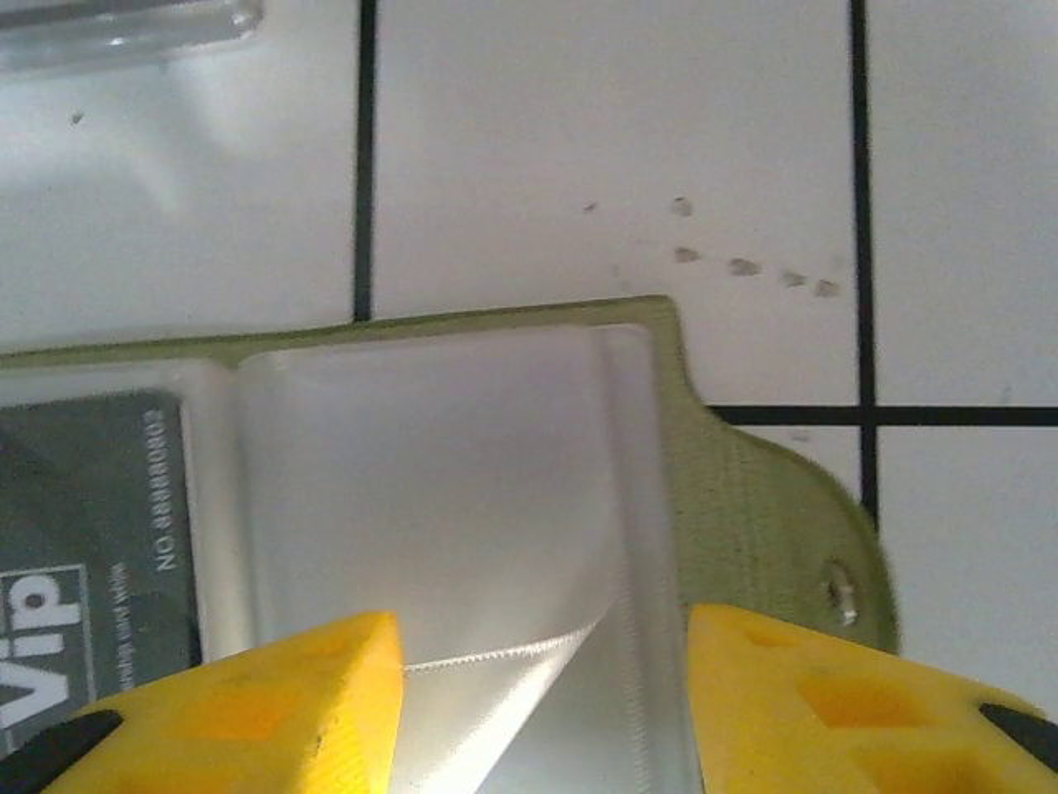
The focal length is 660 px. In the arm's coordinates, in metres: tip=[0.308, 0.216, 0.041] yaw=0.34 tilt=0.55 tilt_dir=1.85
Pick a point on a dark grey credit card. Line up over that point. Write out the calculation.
Dark grey credit card: pixel (96, 578)
Spot straight below the gripper: (536, 600)
Error right in the image ~ -0.076 m
Error up in the image ~ 0.008 m
Image right, in the arm's axes = (cos(yaw), sin(yaw)) = (cos(0.34), sin(0.34)) = (0.943, 0.333)
Image up, in the arm's axes = (-sin(yaw), cos(yaw)) = (-0.333, 0.943)
Move = error right * image right + error up * image up = -0.076 * (0.943, 0.333) + 0.008 * (-0.333, 0.943) = (-0.074, -0.018) m
New position = tip + move = (0.308, 0.216) + (-0.074, -0.018) = (0.234, 0.198) m
Distance to move = sqrt((-0.074)**2 + (-0.018)**2) = 0.076 m
Lined up before the move (within 0.02 m)? 0.076 >= 0.02, so no
